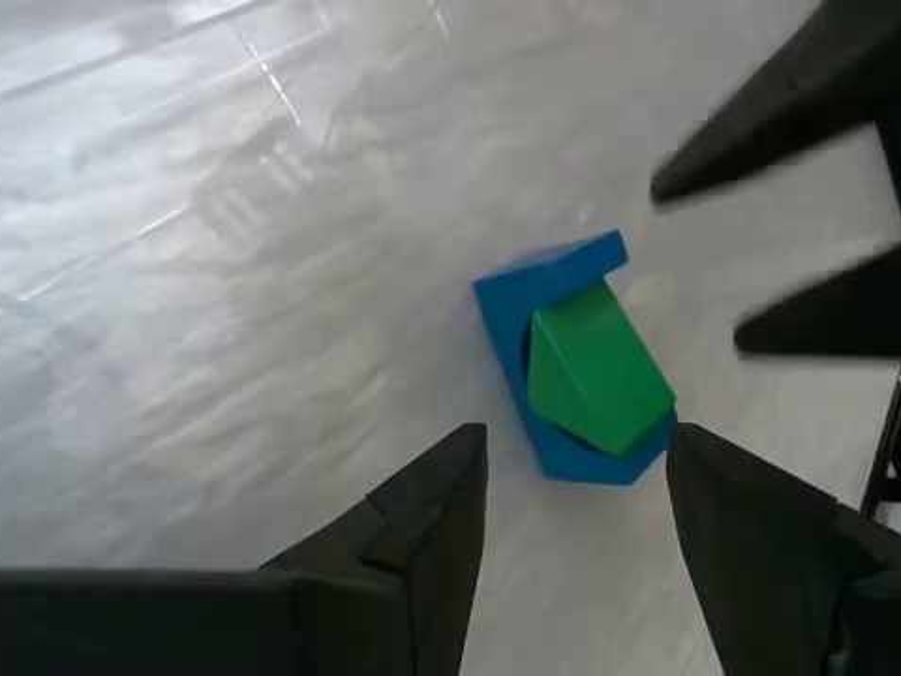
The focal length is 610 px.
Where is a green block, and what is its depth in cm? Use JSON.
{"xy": [599, 391], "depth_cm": 14.5}
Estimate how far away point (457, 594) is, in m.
0.083
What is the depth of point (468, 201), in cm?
16.6
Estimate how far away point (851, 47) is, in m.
0.097
